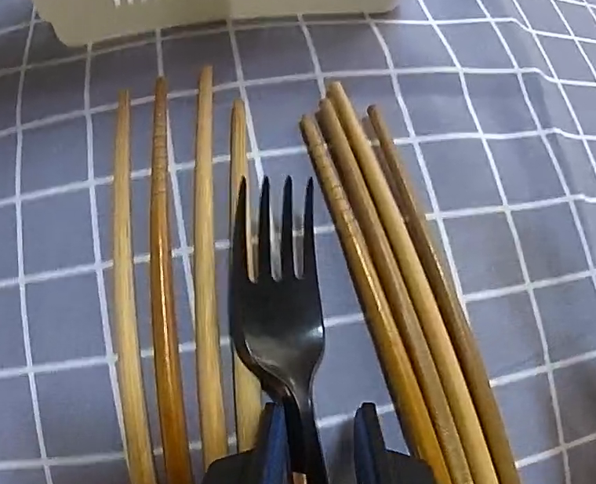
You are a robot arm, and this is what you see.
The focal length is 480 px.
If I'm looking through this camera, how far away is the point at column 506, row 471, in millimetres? roughly 140 mm
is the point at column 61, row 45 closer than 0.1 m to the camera no
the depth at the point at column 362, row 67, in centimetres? roughly 19.0 cm
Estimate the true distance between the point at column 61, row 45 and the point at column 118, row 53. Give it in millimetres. roughly 30 mm
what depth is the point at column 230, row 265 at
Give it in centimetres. roughly 15.9 cm
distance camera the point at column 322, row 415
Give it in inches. roughly 5.8 in
